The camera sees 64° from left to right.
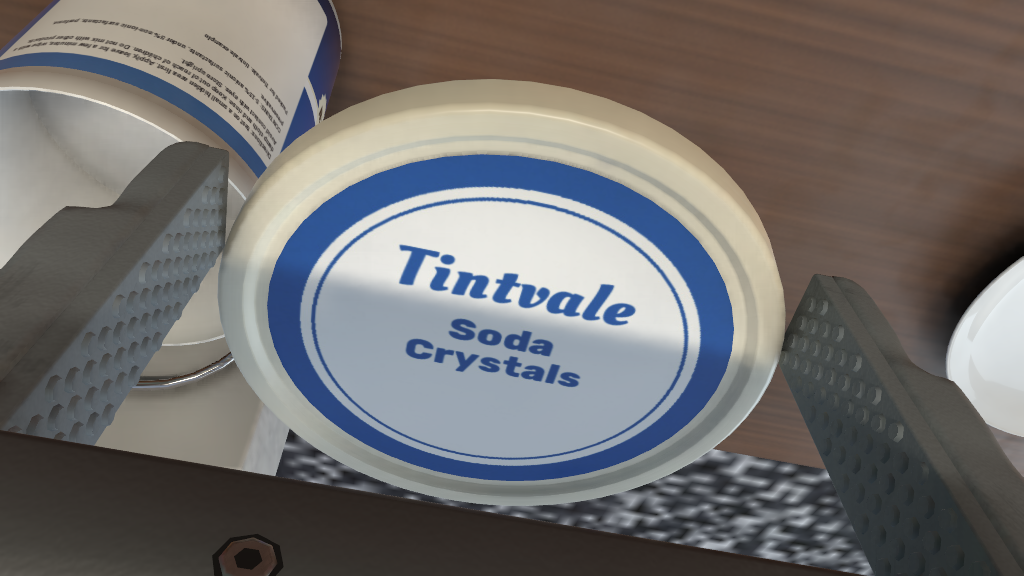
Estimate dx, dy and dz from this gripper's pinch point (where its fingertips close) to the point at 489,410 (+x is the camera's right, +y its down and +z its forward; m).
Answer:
(-0.007, 0.032, 0.022)

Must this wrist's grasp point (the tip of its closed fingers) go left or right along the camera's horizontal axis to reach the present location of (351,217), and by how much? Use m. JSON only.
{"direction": "left", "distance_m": 0.030}

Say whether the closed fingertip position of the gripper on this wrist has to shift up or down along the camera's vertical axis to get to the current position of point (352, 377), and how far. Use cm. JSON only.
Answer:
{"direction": "down", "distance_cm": 2.4}

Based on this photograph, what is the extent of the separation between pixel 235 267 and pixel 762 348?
0.100 metres

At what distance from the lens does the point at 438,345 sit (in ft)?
0.531

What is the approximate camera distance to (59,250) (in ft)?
0.342

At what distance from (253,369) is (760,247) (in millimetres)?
103

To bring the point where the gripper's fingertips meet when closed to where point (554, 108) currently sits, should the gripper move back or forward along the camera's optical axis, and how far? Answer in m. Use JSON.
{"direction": "back", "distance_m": 0.028}

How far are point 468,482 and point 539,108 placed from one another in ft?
0.337

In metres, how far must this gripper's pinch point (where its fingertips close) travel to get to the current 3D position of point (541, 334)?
0.016

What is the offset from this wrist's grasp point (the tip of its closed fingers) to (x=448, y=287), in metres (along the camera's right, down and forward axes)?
(-0.014, 0.005, -0.002)

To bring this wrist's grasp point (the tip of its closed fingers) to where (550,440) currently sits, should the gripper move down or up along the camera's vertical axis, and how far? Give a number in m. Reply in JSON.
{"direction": "down", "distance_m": 0.039}

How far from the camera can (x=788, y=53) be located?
32.0 centimetres

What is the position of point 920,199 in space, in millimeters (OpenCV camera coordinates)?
(185, -40, 369)

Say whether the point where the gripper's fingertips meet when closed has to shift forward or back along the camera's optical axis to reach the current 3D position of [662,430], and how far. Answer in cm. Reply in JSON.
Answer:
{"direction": "forward", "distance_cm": 2.4}

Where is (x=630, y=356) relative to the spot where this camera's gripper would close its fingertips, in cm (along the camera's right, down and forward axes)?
(2.2, 1.9, 0.8)

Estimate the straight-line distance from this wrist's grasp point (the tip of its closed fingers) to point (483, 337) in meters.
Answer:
0.018

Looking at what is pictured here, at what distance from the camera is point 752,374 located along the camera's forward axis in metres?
0.160

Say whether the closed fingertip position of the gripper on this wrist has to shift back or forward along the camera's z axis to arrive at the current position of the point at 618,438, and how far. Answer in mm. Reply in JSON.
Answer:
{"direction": "forward", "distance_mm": 26}

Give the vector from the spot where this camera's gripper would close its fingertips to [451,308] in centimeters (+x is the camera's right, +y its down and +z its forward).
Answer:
(-1.3, 0.9, 0.2)
